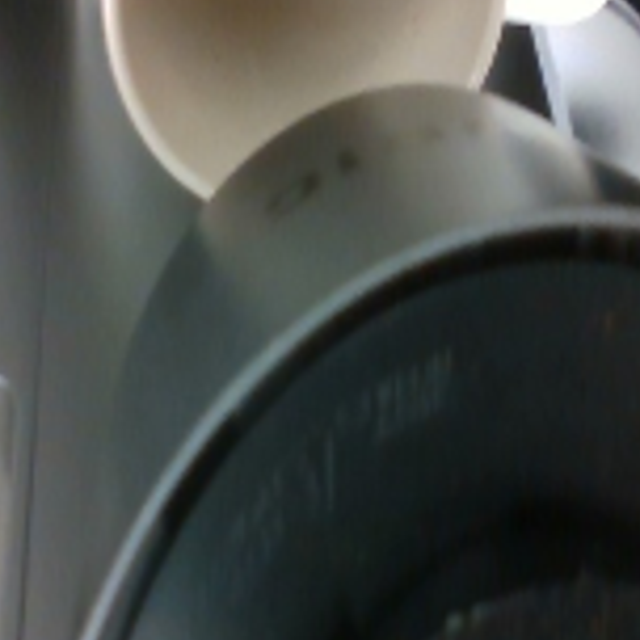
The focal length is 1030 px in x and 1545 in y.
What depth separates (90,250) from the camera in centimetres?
28.4

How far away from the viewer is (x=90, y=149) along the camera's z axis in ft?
0.992

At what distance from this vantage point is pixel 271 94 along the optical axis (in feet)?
0.948

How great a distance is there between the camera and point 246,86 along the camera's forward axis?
0.289 m

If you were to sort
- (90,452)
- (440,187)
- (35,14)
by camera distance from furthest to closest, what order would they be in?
(35,14)
(90,452)
(440,187)

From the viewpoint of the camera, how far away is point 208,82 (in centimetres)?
28.2

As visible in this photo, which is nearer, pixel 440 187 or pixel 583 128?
pixel 440 187

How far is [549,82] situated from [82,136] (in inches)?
5.76

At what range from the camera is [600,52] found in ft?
1.201

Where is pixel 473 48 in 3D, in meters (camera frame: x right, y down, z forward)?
(0.038, -0.045, 0.257)

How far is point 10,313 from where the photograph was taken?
272mm

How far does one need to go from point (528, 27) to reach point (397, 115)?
217mm

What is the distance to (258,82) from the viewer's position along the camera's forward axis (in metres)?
0.291

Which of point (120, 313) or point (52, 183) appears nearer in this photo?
point (120, 313)

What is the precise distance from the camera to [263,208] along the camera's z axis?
13.3 centimetres

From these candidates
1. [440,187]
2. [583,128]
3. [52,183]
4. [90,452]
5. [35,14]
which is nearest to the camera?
[440,187]

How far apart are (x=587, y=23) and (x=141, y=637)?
0.302 metres

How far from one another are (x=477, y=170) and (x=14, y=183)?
0.206 meters

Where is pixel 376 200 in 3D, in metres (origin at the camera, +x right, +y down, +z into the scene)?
(0.006, -0.009, 0.117)

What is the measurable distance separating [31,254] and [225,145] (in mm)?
57

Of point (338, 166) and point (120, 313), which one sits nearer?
point (338, 166)

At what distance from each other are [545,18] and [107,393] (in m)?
0.126

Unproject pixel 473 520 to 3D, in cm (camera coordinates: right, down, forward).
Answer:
(1.6, 1.4, 11.0)
